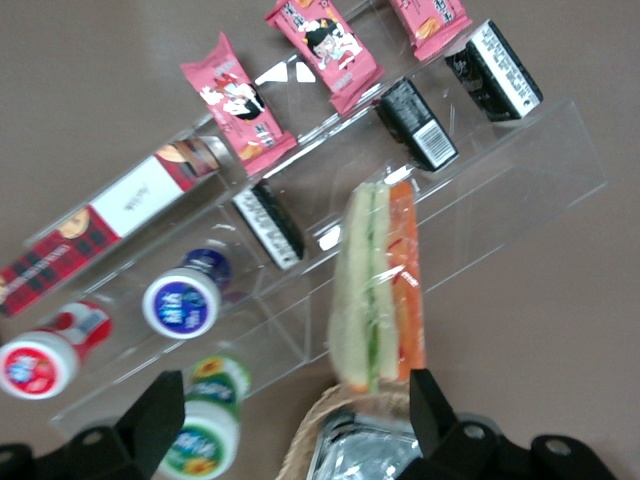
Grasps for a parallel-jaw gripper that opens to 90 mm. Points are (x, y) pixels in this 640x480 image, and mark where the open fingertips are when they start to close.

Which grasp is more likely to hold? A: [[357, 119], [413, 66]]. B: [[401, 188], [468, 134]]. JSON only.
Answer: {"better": "A", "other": "blocked"}

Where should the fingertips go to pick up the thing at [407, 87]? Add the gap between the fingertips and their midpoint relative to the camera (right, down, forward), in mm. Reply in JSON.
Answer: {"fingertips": [[385, 146], [436, 108]], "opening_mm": 53, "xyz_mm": [73, -96, 327]}

